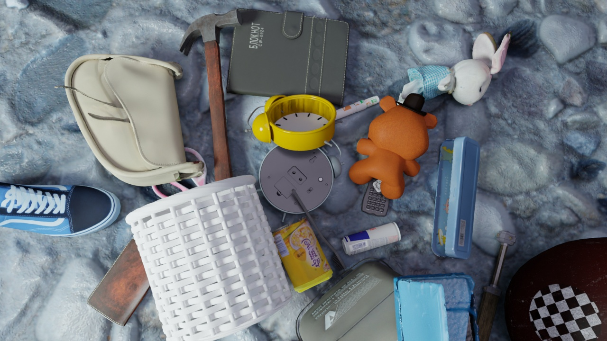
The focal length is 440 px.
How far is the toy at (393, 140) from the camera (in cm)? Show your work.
Opposite edges: (423, 98), (381, 190)
Actual span ≈ 16.8 cm
Span in the image = √((423 - 381)² + (190 - 98)²) = 101 px
Distance from the camera = focal length · actual span / span in the image = 440 · 16.8 / 101 = 73.2 cm
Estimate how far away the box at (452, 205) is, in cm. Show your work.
Opposite edges: (461, 137), (450, 257)
Actual span ≈ 20.9 cm
Span in the image = √((461 - 450)² + (257 - 137)²) = 121 px
Distance from the camera = focal length · actual span / span in the image = 440 · 20.9 / 121 = 76.0 cm
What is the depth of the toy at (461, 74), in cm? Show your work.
Opposite edges: (398, 100), (509, 45)
Actual span ≈ 21.5 cm
Span in the image = √((509 - 398)² + (100 - 45)²) = 124 px
Distance from the camera = focal length · actual span / span in the image = 440 · 21.5 / 124 = 76.3 cm
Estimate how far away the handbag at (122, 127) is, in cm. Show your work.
Opposite edges: (71, 64), (201, 173)
Actual span ≈ 27.1 cm
Span in the image = √((201 - 71)² + (173 - 64)²) = 170 px
Distance from the camera = focal length · actual span / span in the image = 440 · 27.1 / 170 = 70.1 cm
